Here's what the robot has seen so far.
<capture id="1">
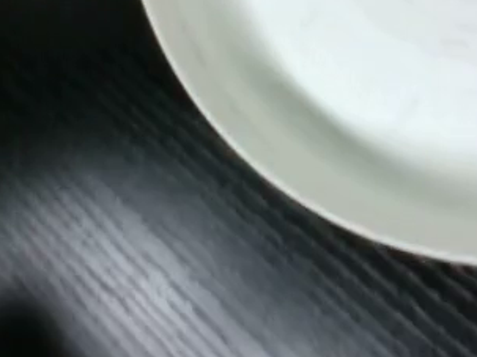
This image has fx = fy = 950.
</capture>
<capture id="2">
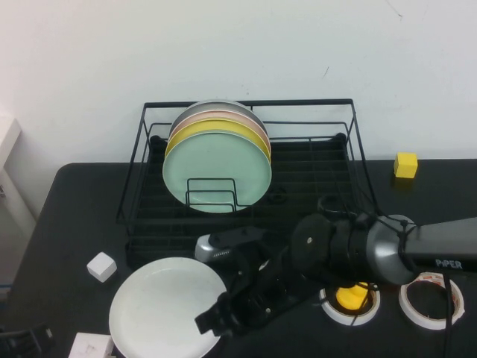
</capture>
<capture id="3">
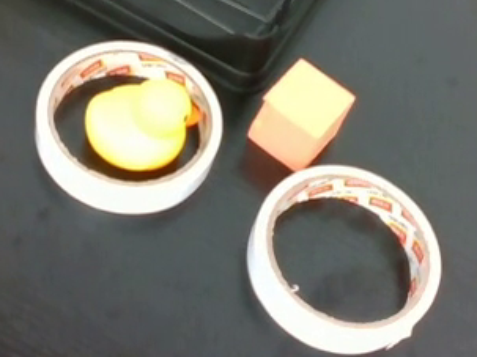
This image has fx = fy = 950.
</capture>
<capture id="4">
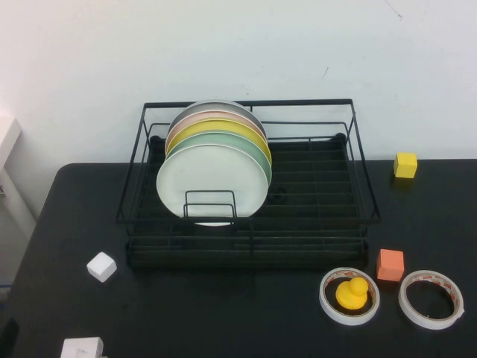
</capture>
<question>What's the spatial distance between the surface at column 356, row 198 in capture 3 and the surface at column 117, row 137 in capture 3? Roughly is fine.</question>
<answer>13 centimetres.</answer>
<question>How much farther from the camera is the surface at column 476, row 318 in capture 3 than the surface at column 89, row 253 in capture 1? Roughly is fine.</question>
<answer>21 centimetres.</answer>
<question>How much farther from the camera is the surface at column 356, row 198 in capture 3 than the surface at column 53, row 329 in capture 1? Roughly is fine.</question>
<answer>22 centimetres.</answer>
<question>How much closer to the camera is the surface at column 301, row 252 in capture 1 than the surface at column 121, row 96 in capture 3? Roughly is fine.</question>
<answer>23 centimetres.</answer>
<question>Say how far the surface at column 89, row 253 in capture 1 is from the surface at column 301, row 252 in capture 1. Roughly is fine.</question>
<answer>7 centimetres.</answer>
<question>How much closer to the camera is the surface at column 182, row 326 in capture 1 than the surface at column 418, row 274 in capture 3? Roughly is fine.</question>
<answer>22 centimetres.</answer>
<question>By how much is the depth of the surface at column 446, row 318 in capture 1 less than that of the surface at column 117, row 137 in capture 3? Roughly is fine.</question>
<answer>24 centimetres.</answer>
